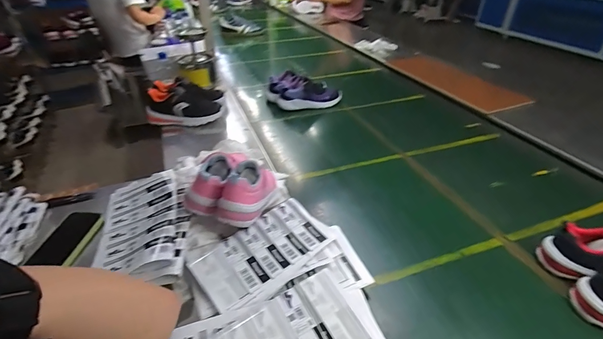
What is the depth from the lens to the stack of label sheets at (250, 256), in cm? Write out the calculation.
Edges: (208, 297), (320, 222)
Actual span across the line of sight ≈ 24.3 cm
Span in the image = sqrt((320 - 208)^2 + (297 - 222)^2) = 135 px
Focal length ≈ 320 px
Distance = focal length * actual span / span in the image = 320 * 24.3 / 135 = 57.6 cm
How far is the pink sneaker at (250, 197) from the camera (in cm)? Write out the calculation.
Edges: (262, 165), (231, 225)
Actual span across the line of sight ≈ 13.7 cm
Span in the image = sqrt((262 - 231)^2 + (225 - 165)^2) = 68 px
Distance = focal length * actual span / span in the image = 320 * 13.7 / 68 = 64.5 cm
